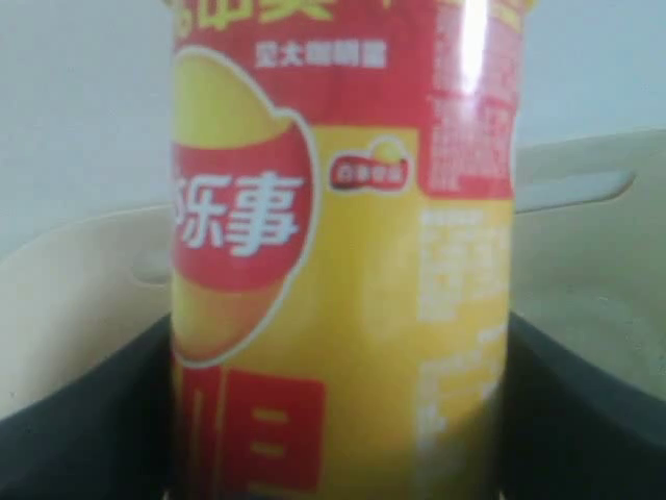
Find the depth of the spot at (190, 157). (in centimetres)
About 8.1 cm.
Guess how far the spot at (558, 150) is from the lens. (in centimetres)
About 25.2 cm.
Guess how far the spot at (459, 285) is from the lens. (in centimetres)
About 8.0 cm.
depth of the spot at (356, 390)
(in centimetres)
About 7.5 cm.
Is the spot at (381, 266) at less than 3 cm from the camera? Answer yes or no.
No.
